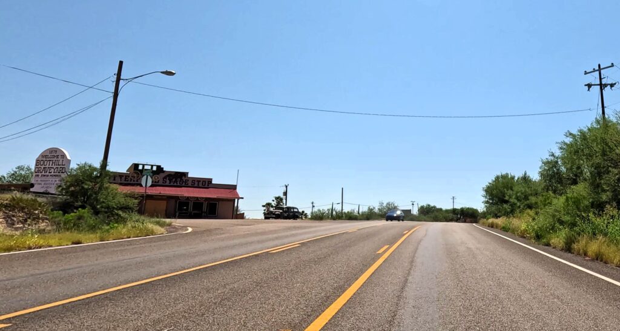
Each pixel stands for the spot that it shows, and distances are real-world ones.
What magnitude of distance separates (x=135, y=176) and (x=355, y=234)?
36229 mm

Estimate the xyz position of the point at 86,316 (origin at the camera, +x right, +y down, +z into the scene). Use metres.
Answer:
(-2.64, 1.78, 4.22)

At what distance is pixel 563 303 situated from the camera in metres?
5.17

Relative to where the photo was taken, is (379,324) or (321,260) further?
(321,260)

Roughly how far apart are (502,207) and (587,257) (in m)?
29.0

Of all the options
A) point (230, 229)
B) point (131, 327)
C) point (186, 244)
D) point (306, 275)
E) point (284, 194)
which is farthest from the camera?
point (284, 194)

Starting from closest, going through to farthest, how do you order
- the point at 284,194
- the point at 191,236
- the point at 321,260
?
1. the point at 321,260
2. the point at 191,236
3. the point at 284,194

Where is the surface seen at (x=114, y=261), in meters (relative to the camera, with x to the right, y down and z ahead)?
(-4.48, 2.20, 8.19)

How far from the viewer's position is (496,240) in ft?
50.7

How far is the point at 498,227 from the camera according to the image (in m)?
27.6

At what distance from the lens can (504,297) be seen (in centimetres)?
548

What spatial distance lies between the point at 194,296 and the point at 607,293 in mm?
6582

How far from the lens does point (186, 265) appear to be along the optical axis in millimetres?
7824

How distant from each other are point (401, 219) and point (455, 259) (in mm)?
36506

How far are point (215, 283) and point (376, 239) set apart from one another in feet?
31.4

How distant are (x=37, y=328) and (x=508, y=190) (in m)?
39.3

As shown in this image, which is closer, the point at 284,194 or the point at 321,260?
the point at 321,260

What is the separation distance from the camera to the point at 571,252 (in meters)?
11.6

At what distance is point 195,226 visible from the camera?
21.5 m

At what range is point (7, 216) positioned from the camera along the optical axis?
13.6 meters

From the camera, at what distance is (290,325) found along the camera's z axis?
4.00m

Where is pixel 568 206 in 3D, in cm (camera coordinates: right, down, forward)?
(1071, 171, 1486)

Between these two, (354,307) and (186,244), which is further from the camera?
(186,244)
